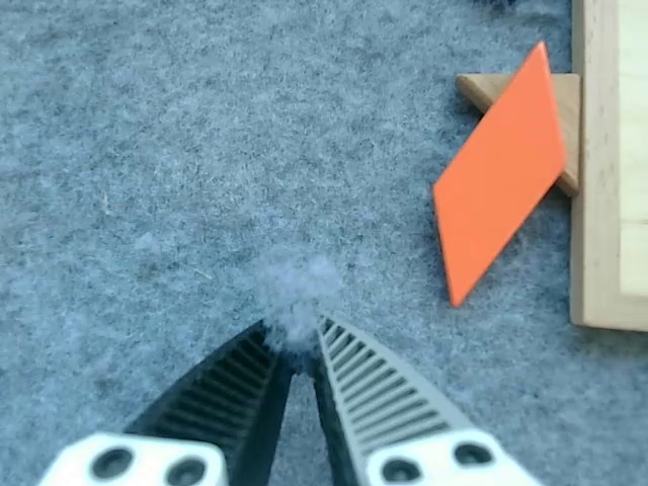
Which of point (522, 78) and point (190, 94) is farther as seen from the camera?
point (190, 94)

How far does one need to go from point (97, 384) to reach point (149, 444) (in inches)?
2.77

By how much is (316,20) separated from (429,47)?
1.40 inches

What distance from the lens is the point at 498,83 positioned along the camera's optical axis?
12.6 centimetres

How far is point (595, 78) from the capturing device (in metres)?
0.12

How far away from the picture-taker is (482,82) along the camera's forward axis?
12.7 centimetres

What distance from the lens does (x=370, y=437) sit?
0.08m

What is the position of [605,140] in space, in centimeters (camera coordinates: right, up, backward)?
(7.5, 2.7, -12.2)

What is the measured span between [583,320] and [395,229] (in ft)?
0.17

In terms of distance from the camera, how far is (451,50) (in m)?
0.14

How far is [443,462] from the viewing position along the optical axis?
0.227 feet

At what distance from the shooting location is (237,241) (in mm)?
133

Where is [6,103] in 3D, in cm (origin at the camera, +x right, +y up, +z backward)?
(-10.1, 4.4, -14.6)

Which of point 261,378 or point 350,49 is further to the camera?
point 350,49

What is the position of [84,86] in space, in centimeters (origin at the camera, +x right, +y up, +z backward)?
(-7.5, 4.9, -14.4)

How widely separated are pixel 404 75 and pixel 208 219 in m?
0.07

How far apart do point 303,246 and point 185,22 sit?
0.08 metres

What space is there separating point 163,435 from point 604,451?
0.11 meters

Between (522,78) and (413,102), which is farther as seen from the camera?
(413,102)

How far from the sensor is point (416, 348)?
12.6cm

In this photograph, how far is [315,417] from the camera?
124 millimetres
